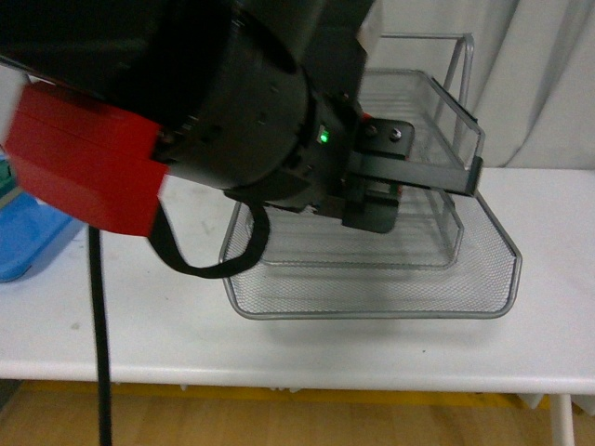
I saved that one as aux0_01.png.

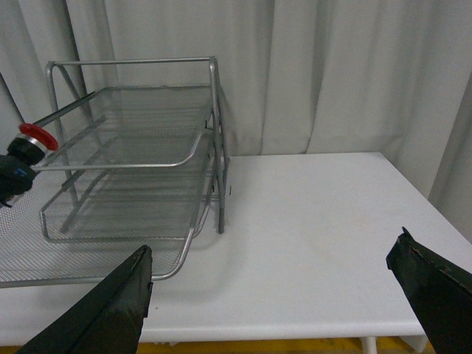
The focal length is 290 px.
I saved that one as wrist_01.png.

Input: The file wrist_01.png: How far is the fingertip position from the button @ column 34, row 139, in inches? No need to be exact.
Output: 12 inches
